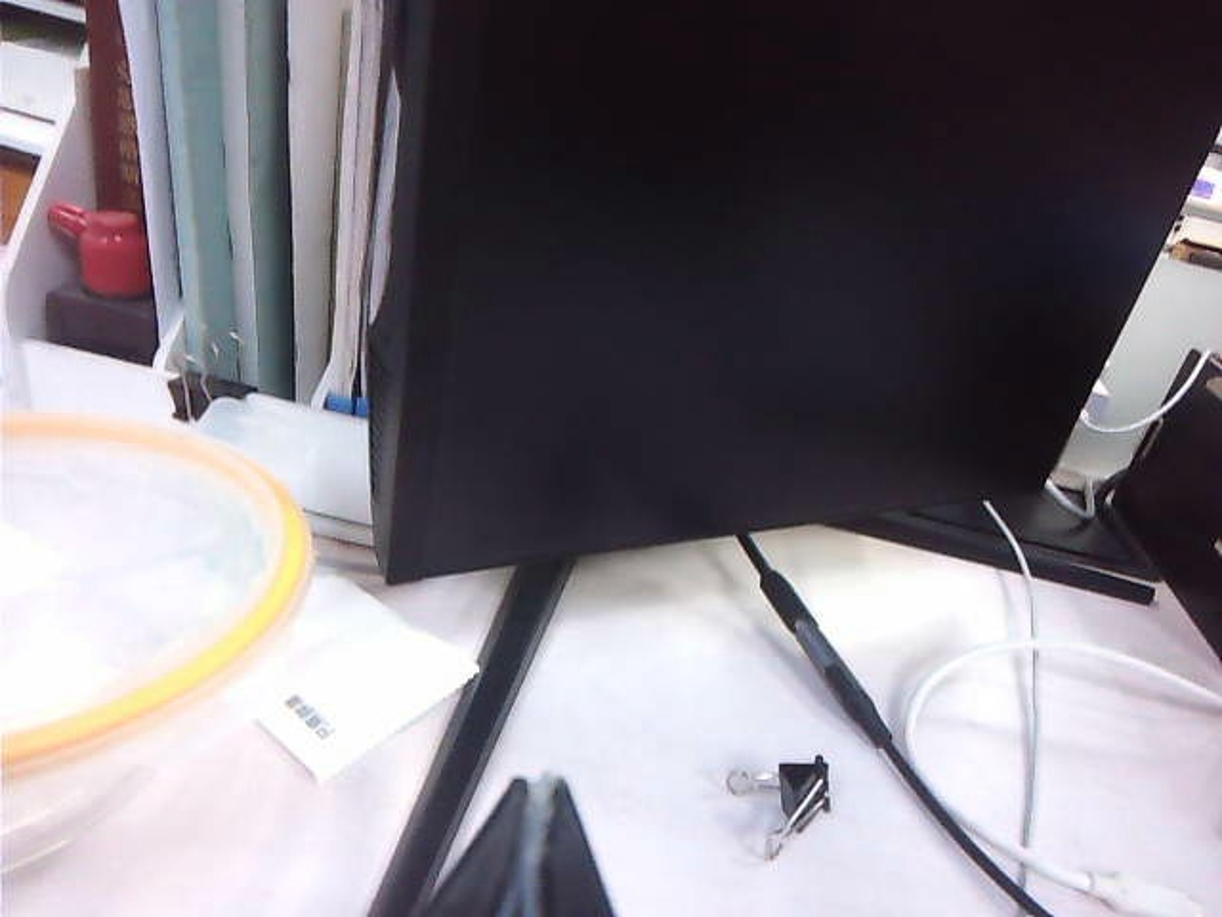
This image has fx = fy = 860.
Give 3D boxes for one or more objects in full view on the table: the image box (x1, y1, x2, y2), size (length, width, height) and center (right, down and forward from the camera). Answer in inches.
- black binder clip: [726, 757, 831, 860], [1.2, 1.2, 0.9], [2.3, 4.5, 12.1] in

